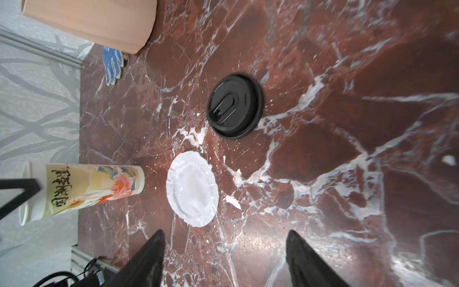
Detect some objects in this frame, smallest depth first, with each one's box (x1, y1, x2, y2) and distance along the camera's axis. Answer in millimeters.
1. black plastic cup lid: [207, 73, 263, 140]; 216 mm
2. floral paper cup: [19, 162, 145, 225]; 251 mm
3. white paper lid: [166, 151, 219, 227]; 268 mm
4. cardboard box: [21, 0, 157, 54]; 334 mm
5. blue white glove: [102, 46, 124, 86]; 488 mm

